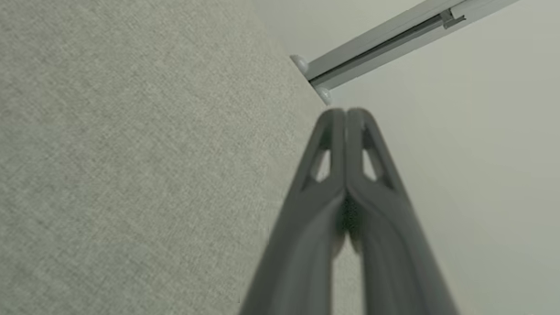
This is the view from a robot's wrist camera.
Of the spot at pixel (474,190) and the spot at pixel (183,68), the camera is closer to the spot at pixel (183,68).
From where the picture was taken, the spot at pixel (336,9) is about 71.1 centimetres away.
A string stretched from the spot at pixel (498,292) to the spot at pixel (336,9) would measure 74.4 centimetres.
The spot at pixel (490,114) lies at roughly 75.0 centimetres from the camera.
